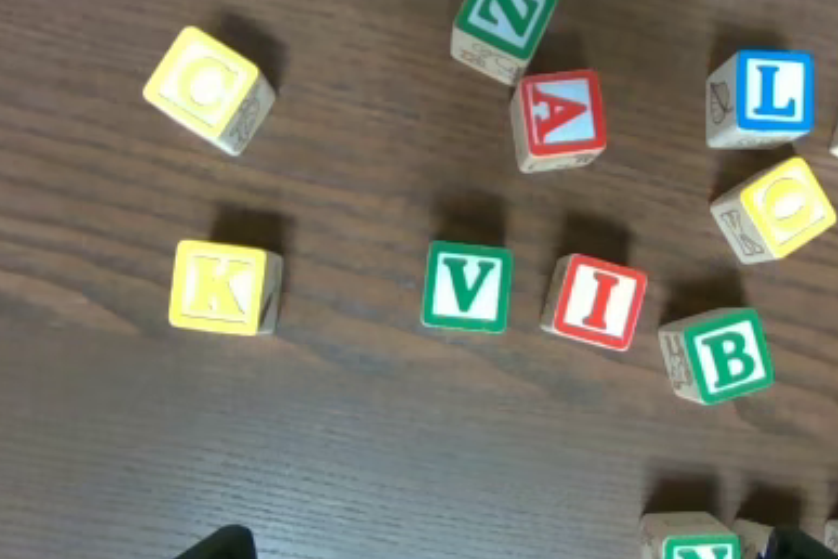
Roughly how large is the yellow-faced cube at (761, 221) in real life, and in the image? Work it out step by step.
Actual size: about 3.9 cm
Endpoints: (728, 241), (819, 186)
Apparent size = sqrt((819 - 728)^2 + (241 - 186)^2) = 106 px
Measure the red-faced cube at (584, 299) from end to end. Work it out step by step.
Actual size: about 3.3 cm
Endpoints: (551, 290), (639, 314)
Apparent size = sqrt((639 - 551)^2 + (314 - 290)^2) = 91 px
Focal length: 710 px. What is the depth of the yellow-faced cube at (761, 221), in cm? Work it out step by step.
Depth = focal length * actual size / apparent size = 710 * 3.9 / 106 = 26.1 cm
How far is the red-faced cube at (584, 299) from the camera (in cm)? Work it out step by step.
Depth = focal length * actual size / apparent size = 710 * 3.3 / 91 = 25.7 cm
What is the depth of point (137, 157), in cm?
26.8
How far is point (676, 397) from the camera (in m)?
0.291
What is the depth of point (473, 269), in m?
0.251
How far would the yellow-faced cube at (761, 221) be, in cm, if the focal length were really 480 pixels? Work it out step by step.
Depth = focal length * actual size / apparent size = 480 * 3.9 / 106 = 17.7 cm
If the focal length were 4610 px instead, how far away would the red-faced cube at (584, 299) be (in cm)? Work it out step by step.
Depth = focal length * actual size / apparent size = 4610 * 3.3 / 91 = 167.2 cm
